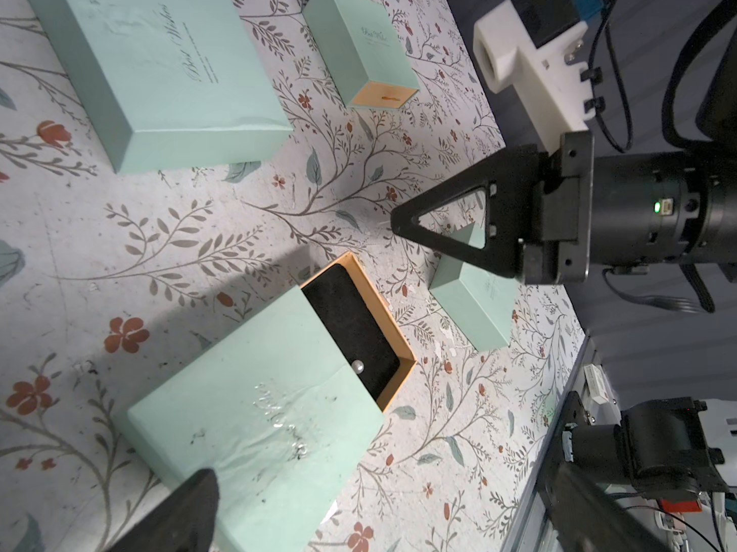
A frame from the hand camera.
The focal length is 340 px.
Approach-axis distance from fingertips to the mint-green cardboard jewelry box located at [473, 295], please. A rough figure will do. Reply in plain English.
The gripper's remaining advance to be level with the mint-green cardboard jewelry box located at [473, 295] is 9 inches.
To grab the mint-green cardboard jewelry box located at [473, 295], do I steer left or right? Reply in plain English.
Aligning the TCP with the mint-green cardboard jewelry box located at [473, 295] requires a shift to the right.
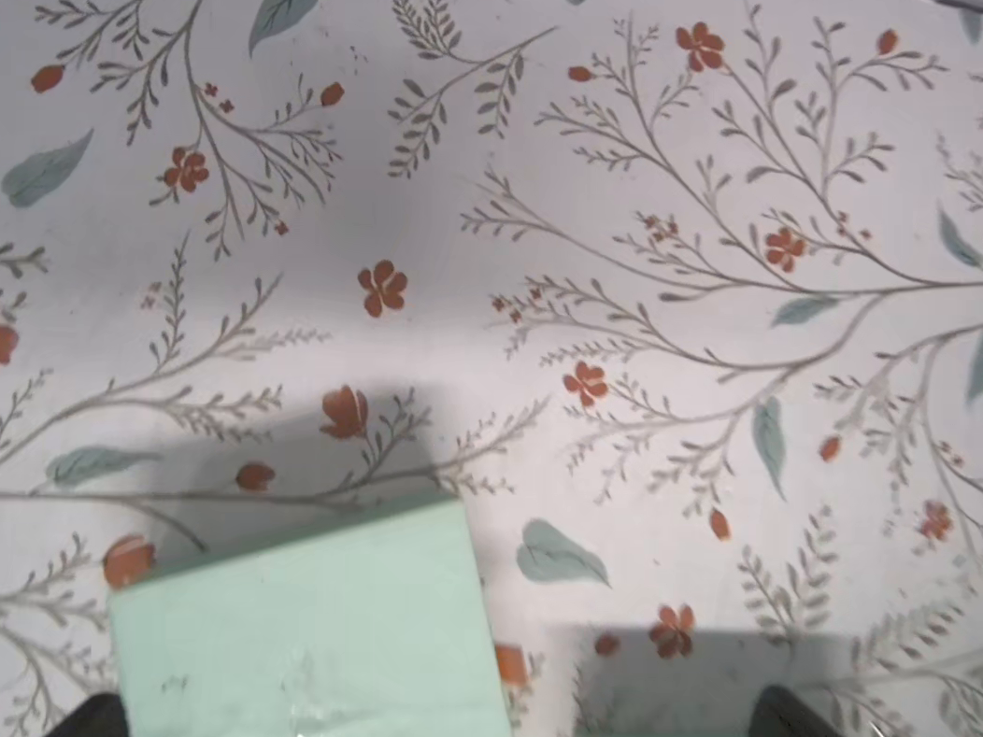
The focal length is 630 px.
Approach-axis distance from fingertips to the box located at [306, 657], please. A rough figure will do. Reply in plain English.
The gripper's remaining advance to be level with the box located at [306, 657] is 2 inches.
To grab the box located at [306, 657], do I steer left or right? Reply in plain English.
Aligning the TCP with the box located at [306, 657] requires a shift to the left.
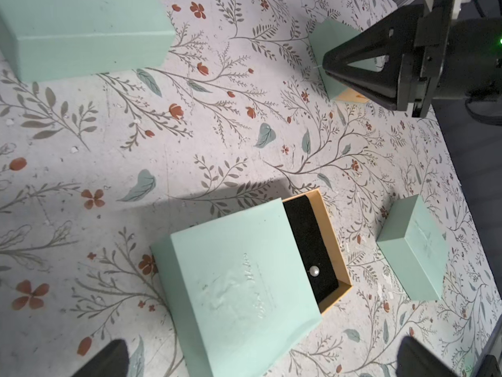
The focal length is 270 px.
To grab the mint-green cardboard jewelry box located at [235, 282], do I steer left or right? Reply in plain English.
Aligning the TCP with the mint-green cardboard jewelry box located at [235, 282] requires a shift to the left.
